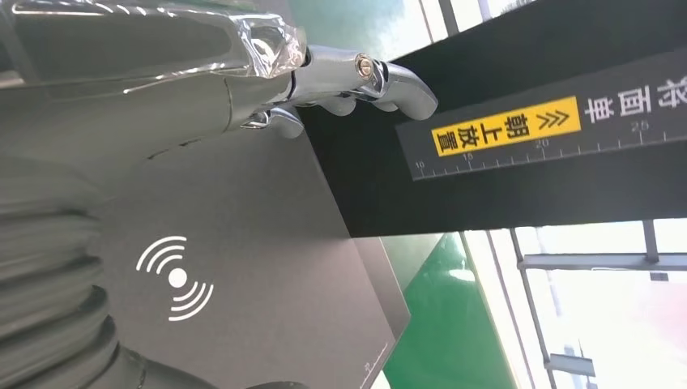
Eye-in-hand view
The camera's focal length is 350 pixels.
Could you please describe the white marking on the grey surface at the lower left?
It is a white dot with curved, wave-like lines on two opposite sides.

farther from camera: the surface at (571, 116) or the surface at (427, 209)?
Of the surface at (571, 116) and the surface at (427, 209), the one sitting further away is the surface at (427, 209).

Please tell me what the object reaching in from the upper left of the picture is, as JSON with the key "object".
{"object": "robotic hand"}

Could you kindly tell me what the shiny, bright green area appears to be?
It appears to be the floor.

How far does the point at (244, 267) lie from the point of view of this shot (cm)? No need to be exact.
The distance between the lens and the point at (244, 267) is 23 cm.

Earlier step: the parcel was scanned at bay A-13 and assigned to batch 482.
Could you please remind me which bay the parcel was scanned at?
Bay A-13

